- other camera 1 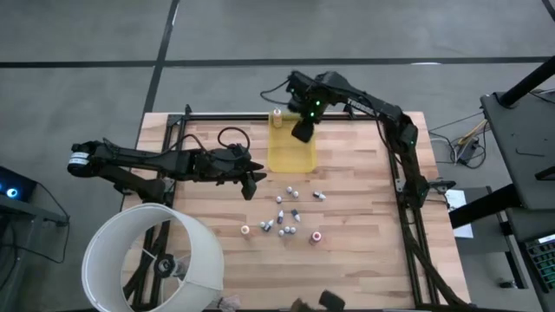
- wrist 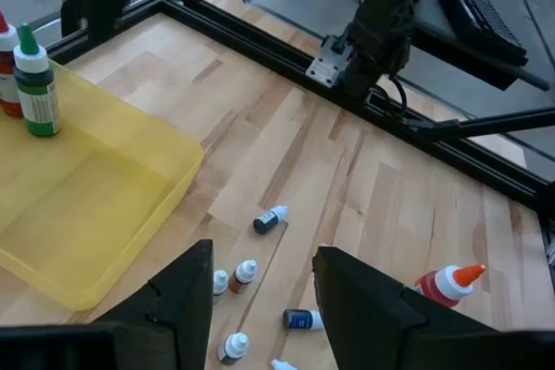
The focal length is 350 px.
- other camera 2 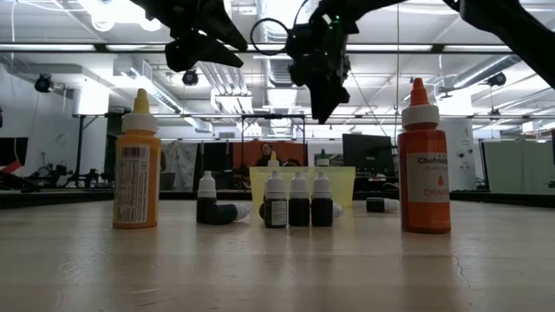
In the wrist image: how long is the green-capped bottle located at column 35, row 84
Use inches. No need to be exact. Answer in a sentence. Judging from the image, the green-capped bottle located at column 35, row 84 is about 5 inches long.
